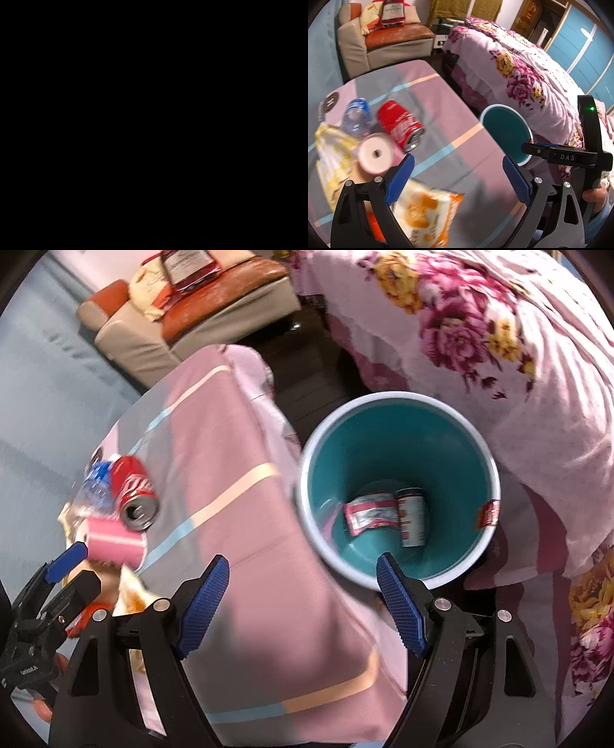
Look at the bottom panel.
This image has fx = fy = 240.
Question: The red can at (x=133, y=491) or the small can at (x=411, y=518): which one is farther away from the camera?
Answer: Between the red can at (x=133, y=491) and the small can at (x=411, y=518), the object deeper in the scene is the small can.

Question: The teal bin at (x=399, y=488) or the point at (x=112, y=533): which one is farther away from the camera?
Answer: Between the teal bin at (x=399, y=488) and the point at (x=112, y=533), the object deeper in the scene is the teal bin at (x=399, y=488).

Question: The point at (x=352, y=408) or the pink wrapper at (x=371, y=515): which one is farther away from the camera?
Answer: Between the point at (x=352, y=408) and the pink wrapper at (x=371, y=515), the object deeper in the scene is the pink wrapper at (x=371, y=515).

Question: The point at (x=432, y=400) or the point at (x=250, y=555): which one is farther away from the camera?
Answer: Between the point at (x=432, y=400) and the point at (x=250, y=555), the object deeper in the scene is the point at (x=432, y=400).

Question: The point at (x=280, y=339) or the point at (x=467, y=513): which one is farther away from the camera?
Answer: Between the point at (x=280, y=339) and the point at (x=467, y=513), the object deeper in the scene is the point at (x=280, y=339).

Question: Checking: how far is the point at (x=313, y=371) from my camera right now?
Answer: From the viewpoint of this photo, the point at (x=313, y=371) is 36.7 inches away.

